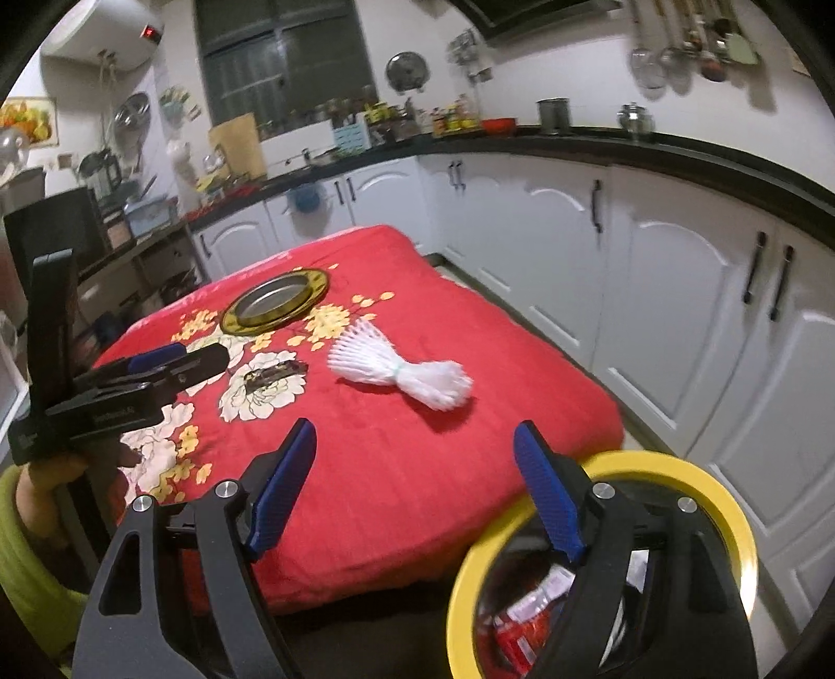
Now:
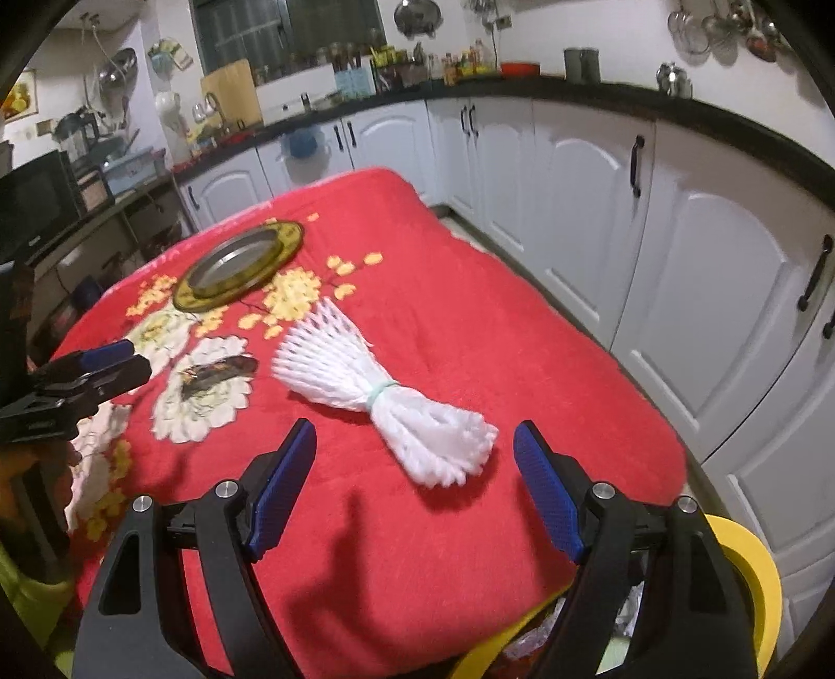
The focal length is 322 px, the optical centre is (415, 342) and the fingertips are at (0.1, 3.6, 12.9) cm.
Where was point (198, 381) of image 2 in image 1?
[262, 379]
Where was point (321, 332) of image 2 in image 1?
[360, 337]
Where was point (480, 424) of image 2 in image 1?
[459, 370]
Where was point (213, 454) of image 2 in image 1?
[278, 425]
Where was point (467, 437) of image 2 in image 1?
[452, 377]
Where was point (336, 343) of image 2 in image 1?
[370, 343]
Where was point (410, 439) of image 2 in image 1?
[421, 384]
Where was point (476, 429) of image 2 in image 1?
[457, 371]
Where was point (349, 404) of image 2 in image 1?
[381, 378]
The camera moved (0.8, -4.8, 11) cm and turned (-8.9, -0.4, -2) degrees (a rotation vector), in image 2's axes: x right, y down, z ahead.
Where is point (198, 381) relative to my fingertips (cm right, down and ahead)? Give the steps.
Match in image 1: (262, 379)
Lens distortion: too large to triangulate
Estimated depth: about 22.2 cm
Right of the camera: about -18.1 cm
Down from the camera: about 3.2 cm
From the fingertips = (right, down, depth) - fingertips = (-18.1, 3.2, 22.2) - (0.1, 3.6, 12.9) = (-18.2, -0.4, 9.3) cm
Would closing now pinch that exact spot? no
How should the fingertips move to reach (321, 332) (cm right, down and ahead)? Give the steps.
Match in image 1: (360, 337)
Lens distortion: small
With the camera's turn undone = (360, 337) rotated by (8.9, 0.4, 2) degrees = (363, 285)
Disparity in y = 285 - 332 = -47 px
Pixels from centre = 285 - 342 = -57 px
Depth = (focal length * move down - pixels from centre * move ahead) / disparity = (322 * (-4.8) - (-57) * 11) / (-47) = (-1545.6 - (-627)) / (-47) = -918.6 / (-47) = 19.5 cm
Right of the camera: about -5.9 cm
Down from the camera: about -0.6 cm
From the fingertips = (right, down, depth) - fingertips = (-5.9, -0.6, 19.5) - (0.1, 3.6, 12.9) = (-6.0, -4.2, 6.6) cm
Would closing now pinch that exact spot? no
